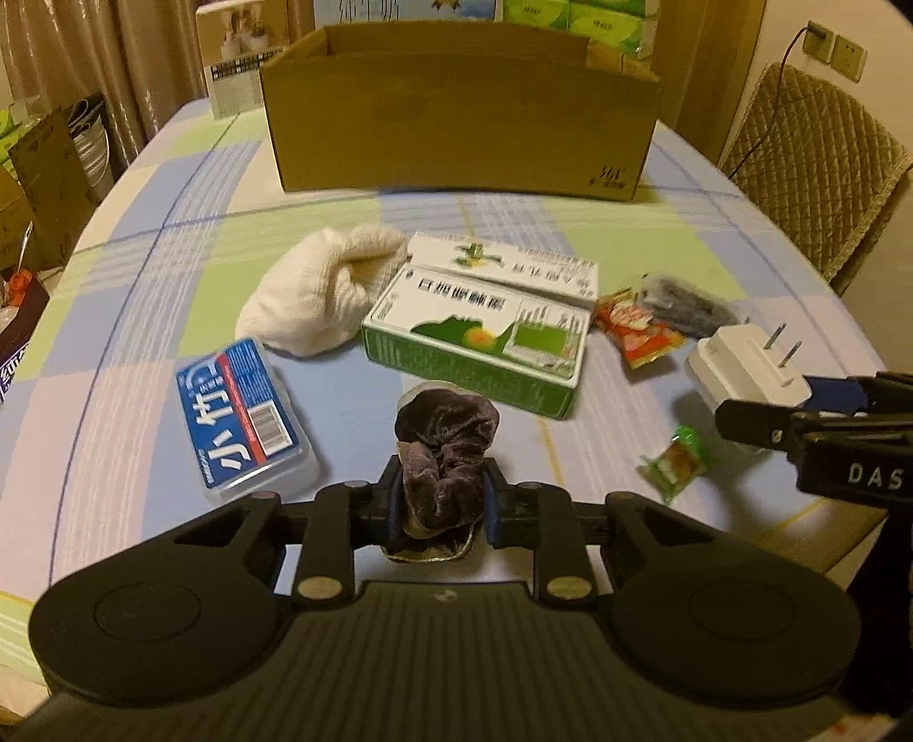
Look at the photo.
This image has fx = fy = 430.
For a grab at the centre of this view, which way would the grab be too far relative to the blue plastic case at column 243, row 415, right or left? right
If a marble started at the dark packet at column 686, row 305 and rolled straight toward the right edge of the photo, would it cross the photo's centre line? no
To grab the green candy at column 676, row 462 from the side while staying clear of the dark purple velvet scrunchie, approach from its right or left side, camera's view? right
If tape were laid horizontally from the left edge of the picture, which would it reach only using more tape, the red snack packet at column 635, row 329 or the dark purple velvet scrunchie? the red snack packet
